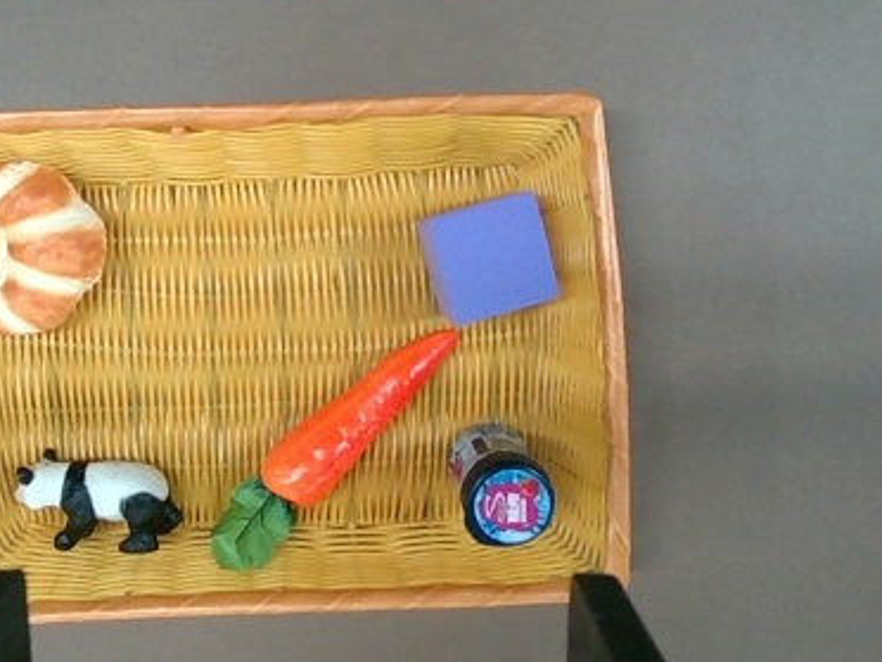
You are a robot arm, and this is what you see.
Name the smaller of the two real objects: the purple cube seen at (x=487, y=257) or the basket seen at (x=266, y=276).
(A) the basket (B) the purple cube
-> B
To get to the purple cube seen at (x=487, y=257) in this view, which way must the basket seen at (x=266, y=276) slide, left or right?
(A) left (B) right
-> B
